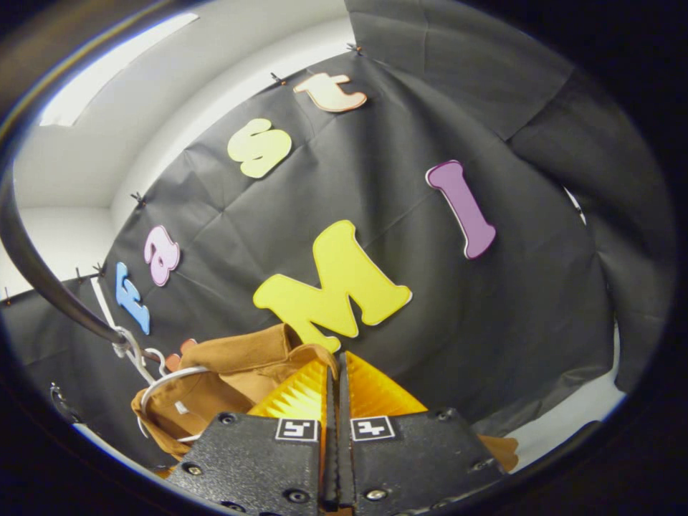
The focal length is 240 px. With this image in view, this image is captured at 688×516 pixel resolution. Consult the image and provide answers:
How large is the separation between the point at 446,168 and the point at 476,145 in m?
0.19

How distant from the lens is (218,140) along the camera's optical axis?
636 mm

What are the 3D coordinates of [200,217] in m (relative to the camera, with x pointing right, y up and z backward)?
(-0.456, 0.151, -0.620)

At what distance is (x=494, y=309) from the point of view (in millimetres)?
562

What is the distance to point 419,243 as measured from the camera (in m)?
0.57

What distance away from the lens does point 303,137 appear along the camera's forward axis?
63.1cm

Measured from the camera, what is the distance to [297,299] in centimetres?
56.9

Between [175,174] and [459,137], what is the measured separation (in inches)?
40.12

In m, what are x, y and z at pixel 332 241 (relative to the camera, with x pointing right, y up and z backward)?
(-0.029, 0.046, -0.575)

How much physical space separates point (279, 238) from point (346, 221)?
0.604 feet

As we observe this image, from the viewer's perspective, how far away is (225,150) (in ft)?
2.08

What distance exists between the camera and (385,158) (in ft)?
1.98

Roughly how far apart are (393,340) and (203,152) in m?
0.93

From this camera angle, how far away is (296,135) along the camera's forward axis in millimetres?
633

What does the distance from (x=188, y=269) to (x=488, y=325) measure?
94.7 cm

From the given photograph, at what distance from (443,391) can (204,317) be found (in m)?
0.80

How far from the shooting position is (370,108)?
62.2 centimetres

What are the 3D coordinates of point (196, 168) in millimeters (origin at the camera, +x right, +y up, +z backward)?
(-513, 367, -629)
